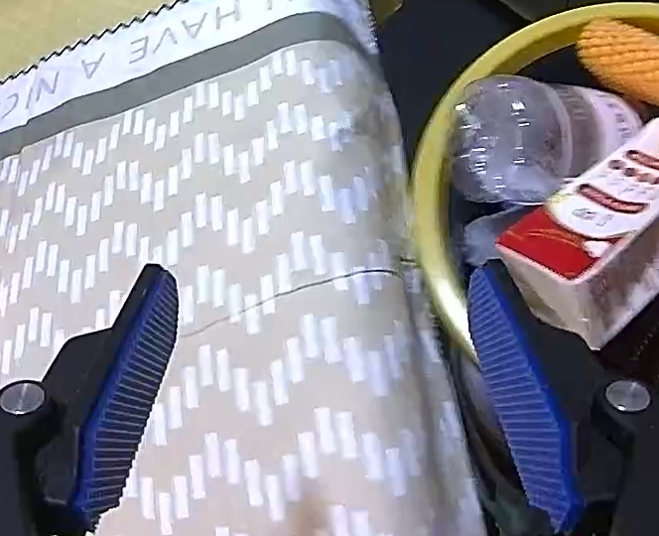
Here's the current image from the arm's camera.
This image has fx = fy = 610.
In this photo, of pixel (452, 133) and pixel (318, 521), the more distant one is pixel (452, 133).
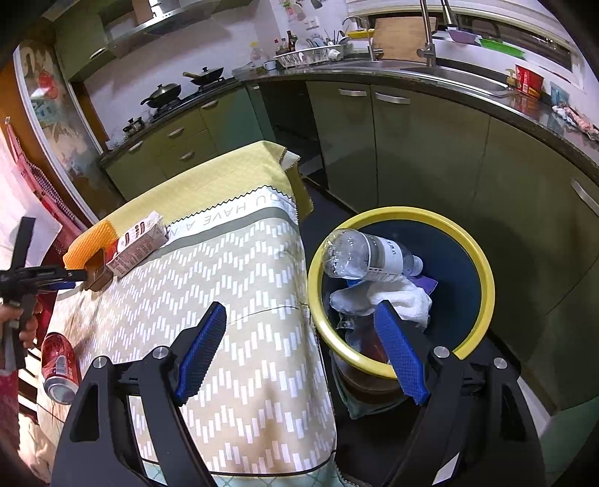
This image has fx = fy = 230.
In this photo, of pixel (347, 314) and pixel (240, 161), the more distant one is pixel (240, 161).
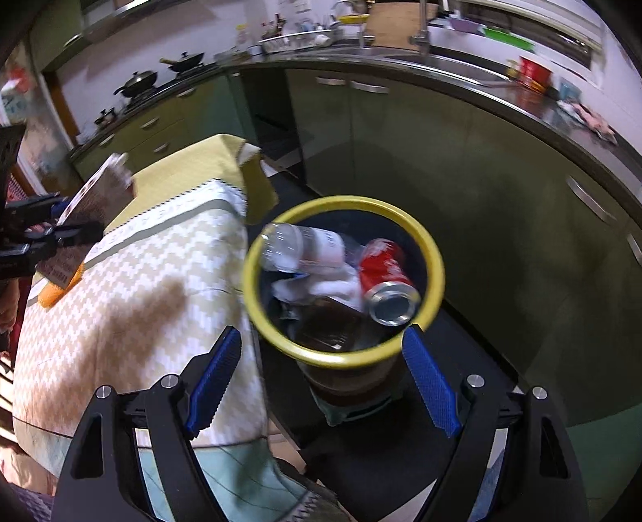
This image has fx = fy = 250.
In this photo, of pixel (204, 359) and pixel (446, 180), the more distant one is pixel (446, 180).
